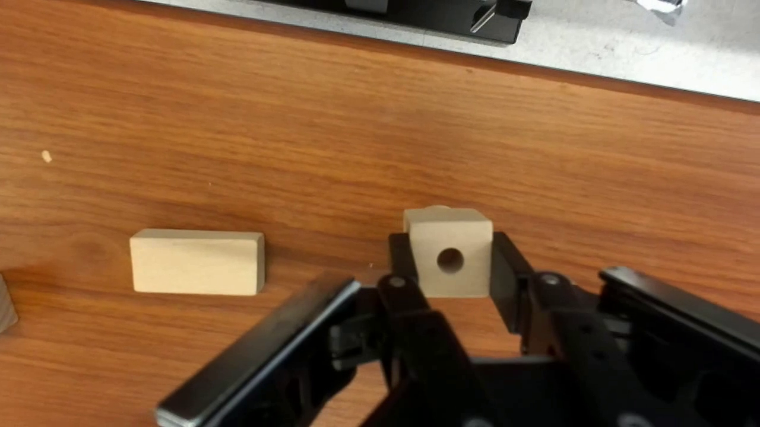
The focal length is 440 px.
Operator: Is the block at (188, 261)'s width under 20 mm?
Robot: Nope
Operator: Find the distance between the block at (188, 261) and the camera. [mm] A rough figure will do.
Robot: 209 mm
Operator: Report the longest visible dimension of the block at (188, 261). [mm] A rough figure will do.
Robot: 62 mm
